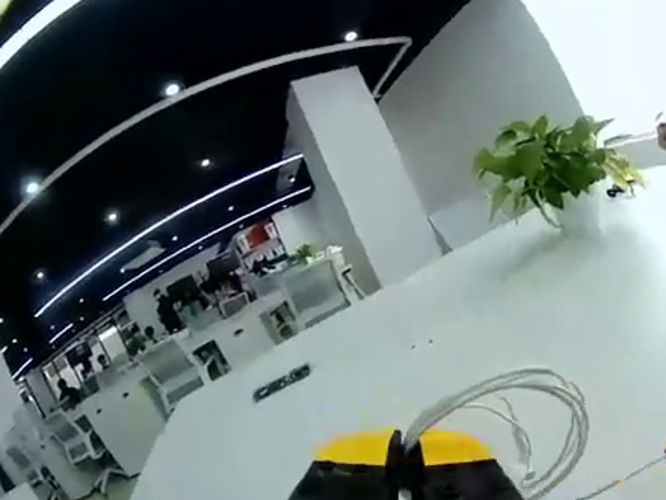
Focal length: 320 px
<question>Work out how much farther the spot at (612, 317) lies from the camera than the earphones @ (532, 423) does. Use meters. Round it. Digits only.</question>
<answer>0.07</answer>
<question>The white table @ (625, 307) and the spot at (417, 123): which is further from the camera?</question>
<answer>spot at (417, 123)</answer>
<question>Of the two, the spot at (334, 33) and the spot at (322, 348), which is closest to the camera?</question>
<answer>spot at (322, 348)</answer>
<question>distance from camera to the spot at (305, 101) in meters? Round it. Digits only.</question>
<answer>2.75</answer>
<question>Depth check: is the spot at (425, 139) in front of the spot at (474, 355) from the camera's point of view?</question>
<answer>No</answer>
